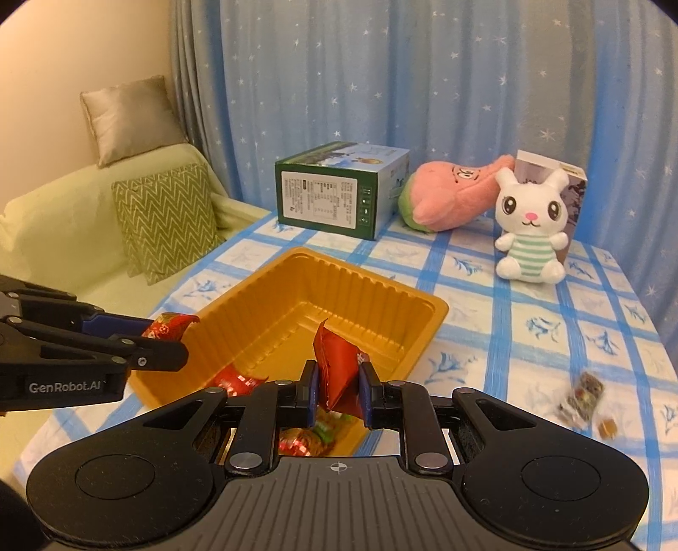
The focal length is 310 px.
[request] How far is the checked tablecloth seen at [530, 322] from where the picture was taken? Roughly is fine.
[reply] About 38 cm
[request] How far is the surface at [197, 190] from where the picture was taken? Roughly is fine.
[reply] About 112 cm
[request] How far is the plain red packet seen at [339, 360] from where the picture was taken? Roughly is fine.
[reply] About 14 cm
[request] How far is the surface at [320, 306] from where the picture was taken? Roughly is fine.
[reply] About 42 cm
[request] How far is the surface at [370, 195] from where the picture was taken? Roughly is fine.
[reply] About 52 cm
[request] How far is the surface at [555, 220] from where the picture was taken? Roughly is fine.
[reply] About 39 cm
